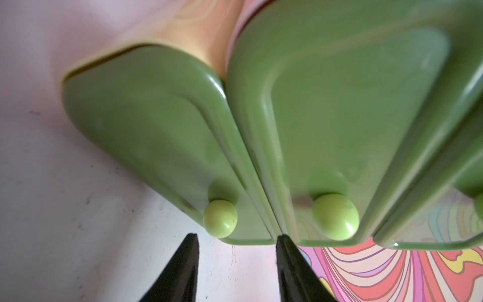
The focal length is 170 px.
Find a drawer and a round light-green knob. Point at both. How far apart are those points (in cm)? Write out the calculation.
Drawer: pixel (354, 80), depth ≈ 4.9 cm
Round light-green knob: pixel (334, 212), depth ≈ 9.1 cm
Difference across the image ≈ 5.3 cm
Depth difference = 9.1 − 4.9 = 4.2 cm
Straight-line distance = √(difference across the image² + depth difference²) = √(5.3² + 4.2²) = 6.8 cm
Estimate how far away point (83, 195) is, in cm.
7.8
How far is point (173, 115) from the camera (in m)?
0.061
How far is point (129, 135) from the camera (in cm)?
7.0
